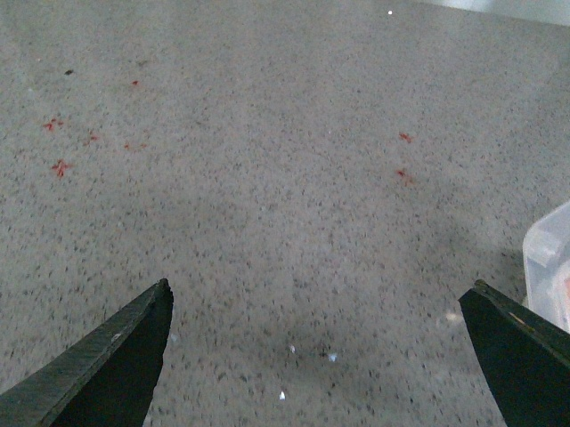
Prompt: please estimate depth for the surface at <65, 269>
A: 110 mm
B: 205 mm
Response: B

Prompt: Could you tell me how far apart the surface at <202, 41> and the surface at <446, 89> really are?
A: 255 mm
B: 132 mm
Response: A

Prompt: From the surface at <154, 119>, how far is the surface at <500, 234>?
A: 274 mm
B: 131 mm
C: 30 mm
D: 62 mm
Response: A

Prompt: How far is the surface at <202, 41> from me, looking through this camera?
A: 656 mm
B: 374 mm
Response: B

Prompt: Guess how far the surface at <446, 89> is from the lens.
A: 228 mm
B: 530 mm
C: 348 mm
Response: C

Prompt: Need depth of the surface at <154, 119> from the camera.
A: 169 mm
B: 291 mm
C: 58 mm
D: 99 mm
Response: B

